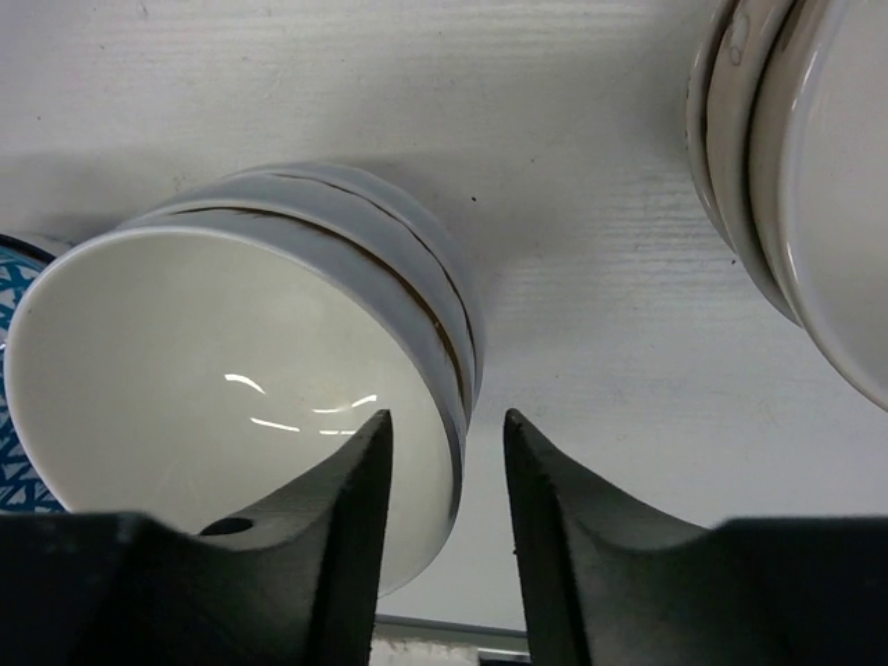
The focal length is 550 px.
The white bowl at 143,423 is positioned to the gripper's left.
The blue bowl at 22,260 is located 6 inches from the end effector's fingertips.
